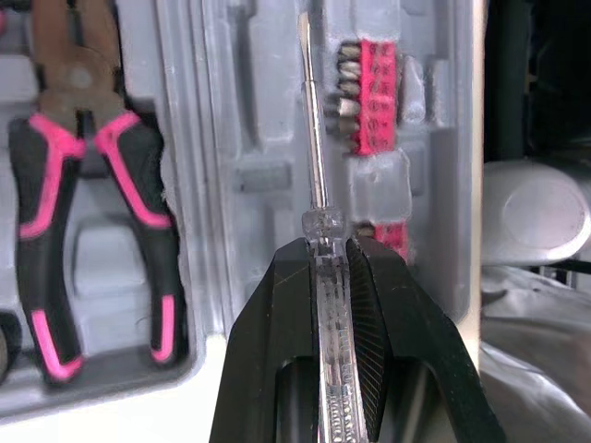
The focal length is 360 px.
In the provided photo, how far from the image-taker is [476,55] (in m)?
0.18

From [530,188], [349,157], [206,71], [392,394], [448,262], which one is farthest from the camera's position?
[530,188]

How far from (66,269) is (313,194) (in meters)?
0.10

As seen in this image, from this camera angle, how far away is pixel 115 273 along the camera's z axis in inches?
5.57

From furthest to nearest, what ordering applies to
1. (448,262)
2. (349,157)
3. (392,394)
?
1. (448,262)
2. (349,157)
3. (392,394)

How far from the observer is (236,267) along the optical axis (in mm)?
148

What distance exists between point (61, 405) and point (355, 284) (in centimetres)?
12.5

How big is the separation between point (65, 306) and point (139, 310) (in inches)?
1.05

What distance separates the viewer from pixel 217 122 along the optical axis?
139 mm

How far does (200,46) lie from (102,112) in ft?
0.14

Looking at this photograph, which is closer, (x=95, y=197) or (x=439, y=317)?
(x=439, y=317)

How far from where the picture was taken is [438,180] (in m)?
0.18

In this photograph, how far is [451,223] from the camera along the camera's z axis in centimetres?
17.7

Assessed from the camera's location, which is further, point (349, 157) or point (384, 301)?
point (349, 157)

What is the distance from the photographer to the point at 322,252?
9.2 cm

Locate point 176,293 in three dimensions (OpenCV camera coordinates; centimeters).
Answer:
(-4.8, 2.8, 14.4)

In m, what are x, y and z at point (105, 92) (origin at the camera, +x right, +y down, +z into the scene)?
(-0.068, -0.046, 0.128)

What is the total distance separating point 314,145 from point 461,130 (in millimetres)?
103

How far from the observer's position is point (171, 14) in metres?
0.13

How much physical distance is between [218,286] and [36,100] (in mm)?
93

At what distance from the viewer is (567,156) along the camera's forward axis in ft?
1.00

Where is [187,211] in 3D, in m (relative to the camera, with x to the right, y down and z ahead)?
(-0.043, -0.004, 0.141)

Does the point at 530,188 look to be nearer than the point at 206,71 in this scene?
No
